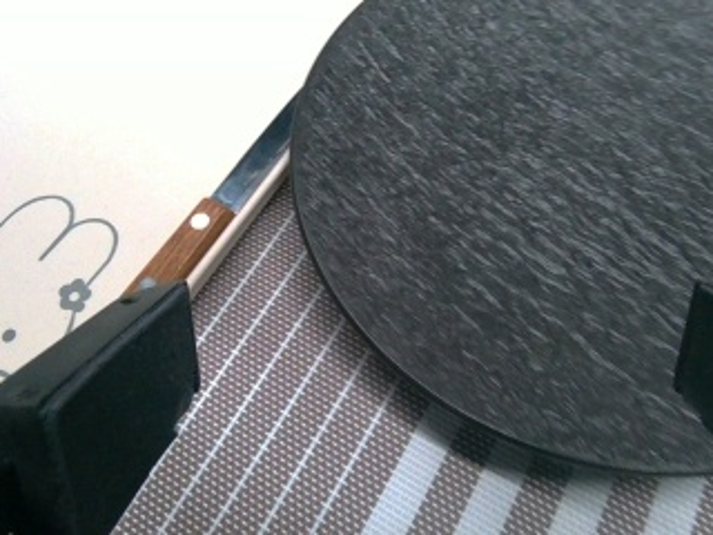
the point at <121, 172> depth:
20 cm
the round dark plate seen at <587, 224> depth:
16 cm
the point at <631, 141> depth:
17 cm
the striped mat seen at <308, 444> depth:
15 cm
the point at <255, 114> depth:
20 cm
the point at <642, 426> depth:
12 cm
